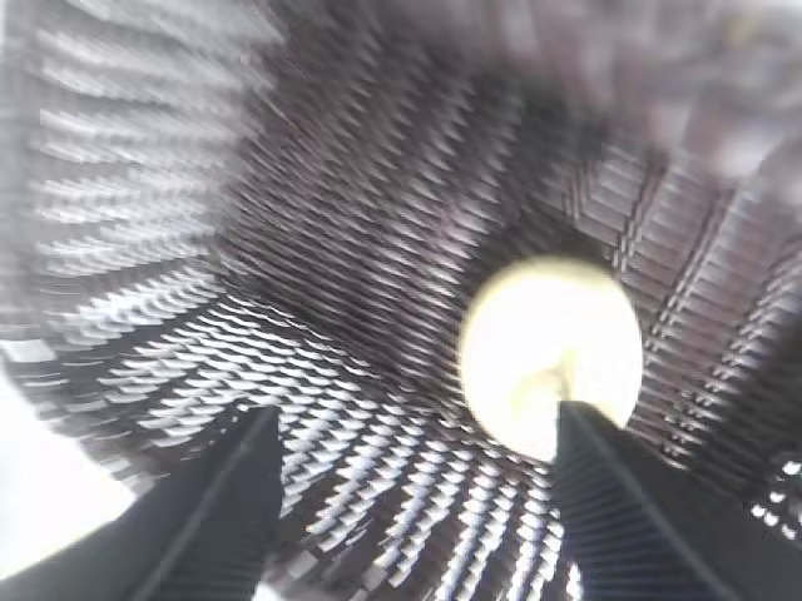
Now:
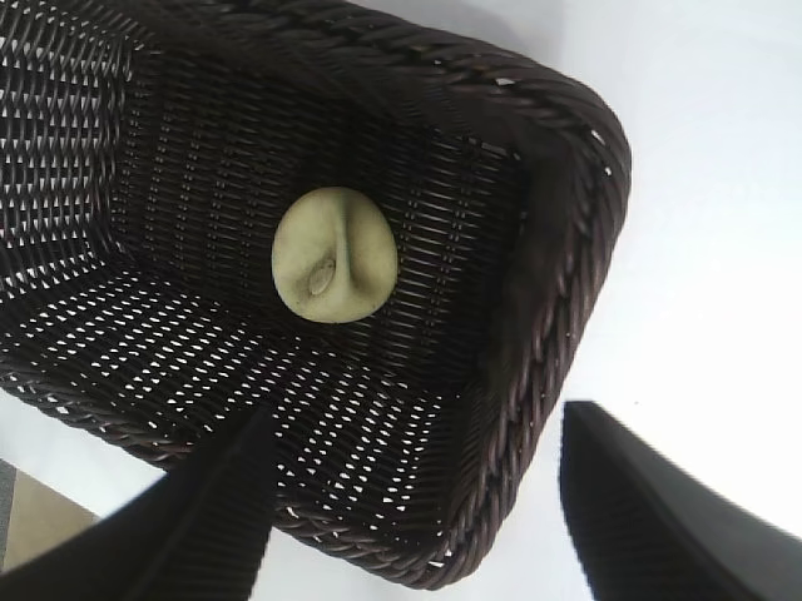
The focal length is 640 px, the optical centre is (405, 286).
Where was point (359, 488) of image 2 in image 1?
out of view
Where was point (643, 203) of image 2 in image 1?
out of view
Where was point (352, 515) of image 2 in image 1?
out of view
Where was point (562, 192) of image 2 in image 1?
out of view
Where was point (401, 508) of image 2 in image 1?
out of view
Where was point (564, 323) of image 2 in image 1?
out of view
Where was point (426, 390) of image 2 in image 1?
hidden
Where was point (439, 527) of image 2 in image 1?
out of view
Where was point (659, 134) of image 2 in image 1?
out of view
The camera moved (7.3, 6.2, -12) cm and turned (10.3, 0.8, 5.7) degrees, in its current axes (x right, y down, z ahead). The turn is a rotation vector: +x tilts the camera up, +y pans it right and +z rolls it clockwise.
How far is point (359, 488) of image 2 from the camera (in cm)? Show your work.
Same point in image 1: out of view, so can't triangulate
Depth by eye ≈ 26.7 cm
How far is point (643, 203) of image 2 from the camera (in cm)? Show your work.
Same point in image 1: out of view, so can't triangulate
Depth by eye ≈ 28.6 cm
